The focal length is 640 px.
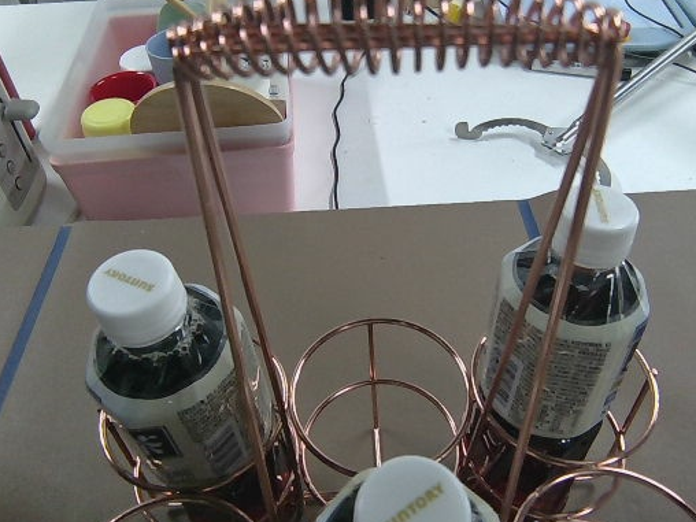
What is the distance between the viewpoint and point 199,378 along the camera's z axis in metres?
0.235

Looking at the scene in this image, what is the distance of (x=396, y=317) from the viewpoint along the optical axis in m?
0.477

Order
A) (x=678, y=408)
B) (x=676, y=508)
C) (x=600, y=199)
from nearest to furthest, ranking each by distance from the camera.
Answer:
1. (x=600, y=199)
2. (x=676, y=508)
3. (x=678, y=408)

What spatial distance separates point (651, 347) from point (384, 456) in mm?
208

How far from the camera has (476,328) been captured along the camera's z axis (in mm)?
467

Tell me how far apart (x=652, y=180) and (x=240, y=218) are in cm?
48.4

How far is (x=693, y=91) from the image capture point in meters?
0.854

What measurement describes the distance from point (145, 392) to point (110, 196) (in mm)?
472

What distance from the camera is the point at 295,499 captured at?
35.8 cm

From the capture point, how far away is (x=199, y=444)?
9.98 inches

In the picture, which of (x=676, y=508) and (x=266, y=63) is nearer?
(x=266, y=63)

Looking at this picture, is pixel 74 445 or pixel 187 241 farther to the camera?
pixel 187 241

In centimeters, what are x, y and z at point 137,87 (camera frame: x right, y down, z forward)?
(-24.2, -20.1, 74.1)

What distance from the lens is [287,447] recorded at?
30.8 cm

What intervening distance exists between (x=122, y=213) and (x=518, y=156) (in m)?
0.461

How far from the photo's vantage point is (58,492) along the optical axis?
1.298 ft

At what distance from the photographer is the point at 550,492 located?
0.321 metres

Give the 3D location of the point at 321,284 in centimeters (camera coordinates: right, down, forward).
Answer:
(-2.1, 1.8, 50.3)

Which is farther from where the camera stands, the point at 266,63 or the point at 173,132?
the point at 173,132

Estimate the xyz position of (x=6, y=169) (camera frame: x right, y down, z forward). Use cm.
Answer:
(-33.9, -9.1, 64.3)

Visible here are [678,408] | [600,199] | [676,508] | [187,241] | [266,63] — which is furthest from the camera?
[187,241]

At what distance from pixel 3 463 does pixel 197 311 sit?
0.255 metres

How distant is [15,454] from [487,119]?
64.9cm
